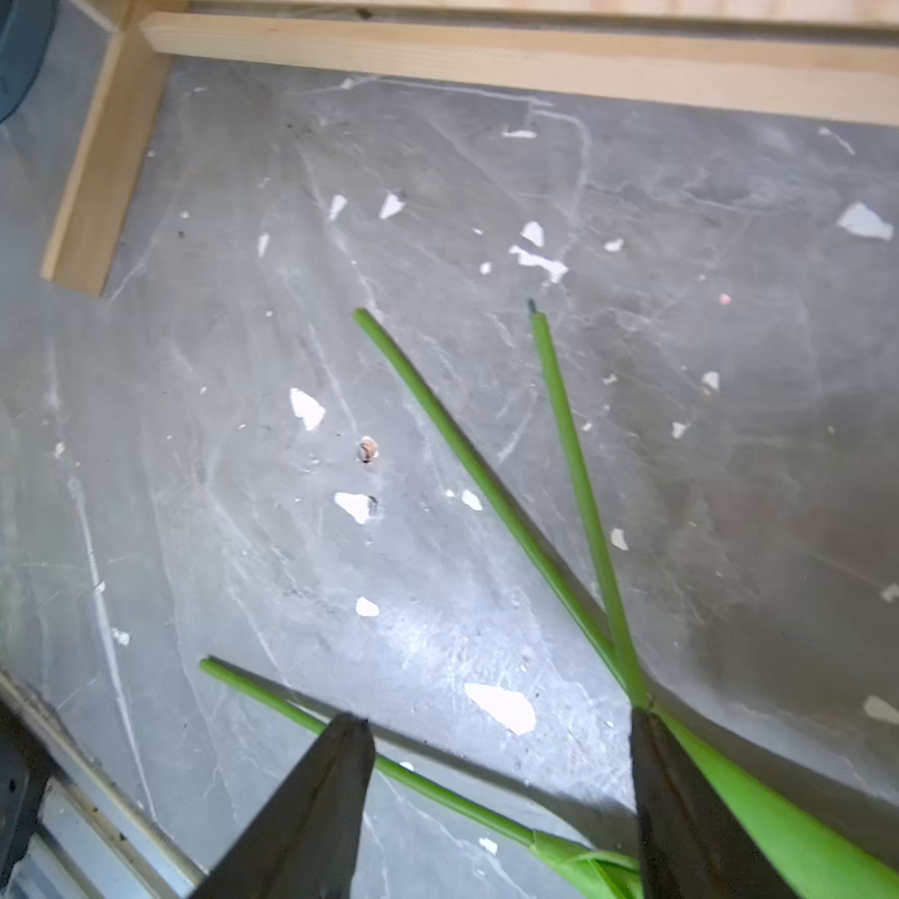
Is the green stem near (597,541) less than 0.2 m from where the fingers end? Yes
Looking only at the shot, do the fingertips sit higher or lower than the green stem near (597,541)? Lower
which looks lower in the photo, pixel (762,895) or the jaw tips Pixel (762,895)
